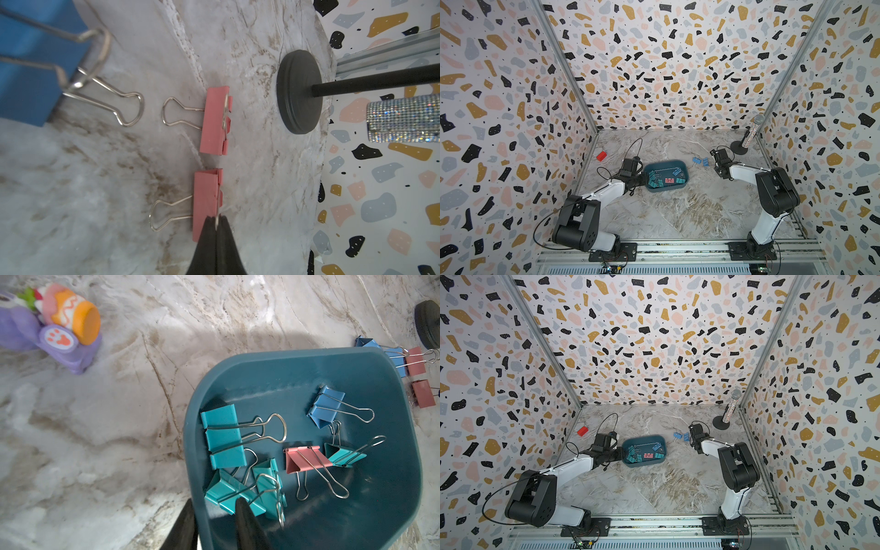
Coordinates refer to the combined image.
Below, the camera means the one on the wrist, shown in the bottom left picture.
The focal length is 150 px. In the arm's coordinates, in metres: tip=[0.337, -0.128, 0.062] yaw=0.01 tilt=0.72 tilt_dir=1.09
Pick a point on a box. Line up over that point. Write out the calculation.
Box: at (333, 370)
Where the gripper would land: (202, 489)
Gap right in the picture ≈ 0.133 m
Gap up in the picture ≈ 0.105 m
Picture right, in the arm's axes = (cos(yaw), sin(yaw)) = (cos(0.01), sin(0.01)) = (1.000, 0.010)
Picture up, in the arm's axes = (-sin(yaw), cos(yaw)) = (-0.010, 1.000)
Move = gap right × picture right + gap up × picture up = 0.133 × (1.000, 0.010) + 0.105 × (-0.010, 1.000) = (0.132, 0.106) m
Goal = tip + move = (0.337, -0.128) + (0.132, 0.106) = (0.469, -0.022) m
Distance to move = √(0.132² + 0.106²) = 0.169 m
Lined up already (within 0.02 m)? 0.169 ≥ 0.02, so no
